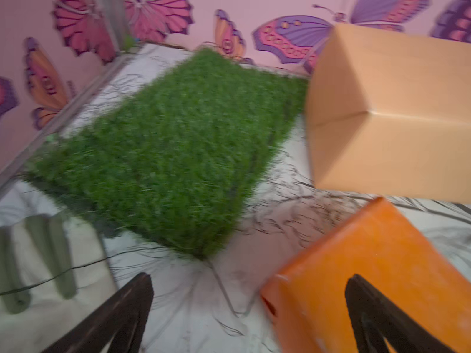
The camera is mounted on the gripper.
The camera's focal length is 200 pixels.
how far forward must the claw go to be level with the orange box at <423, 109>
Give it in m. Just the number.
0.125
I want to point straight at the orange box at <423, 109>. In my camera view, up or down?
up
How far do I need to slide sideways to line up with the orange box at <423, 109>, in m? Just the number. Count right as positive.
+0.160
